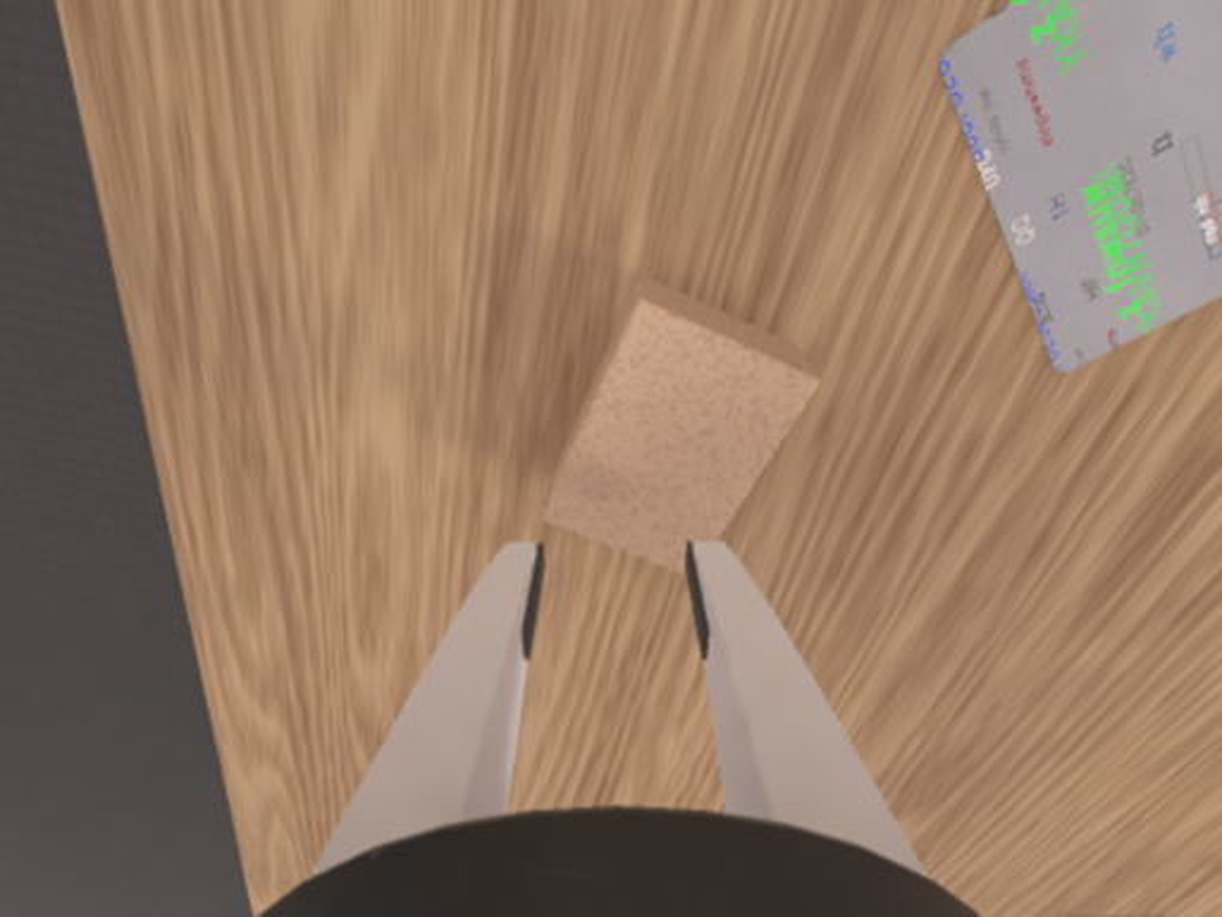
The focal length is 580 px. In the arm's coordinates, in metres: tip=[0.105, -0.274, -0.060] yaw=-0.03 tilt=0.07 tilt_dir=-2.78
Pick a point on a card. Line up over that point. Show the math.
Card: pixel (1099, 158)
Where the gripper would land: (618, 512)
Offset right in the picture ≈ 0.107 m
Offset up in the picture ≈ 0.080 m
Picture right, in the arm's axes = (cos(yaw), sin(yaw)) = (cos(-0.03), sin(-0.03)) = (1.000, -0.030)
Picture up, in the arm's axes = (-sin(yaw), cos(yaw)) = (0.030, 1.000)
Move = offset right × picture right + offset up × picture up = 0.107 × (1.000, -0.030) + 0.080 × (0.030, 1.000) = (0.109, 0.077) m
Target = tip + move = (0.105, -0.274) + (0.109, 0.077) = (0.214, -0.197) m
Distance to move = √(0.109² + 0.077²) = 0.133 m
Lined up to begin with (within 0.02 m)? 0.133 ≥ 0.02, so no
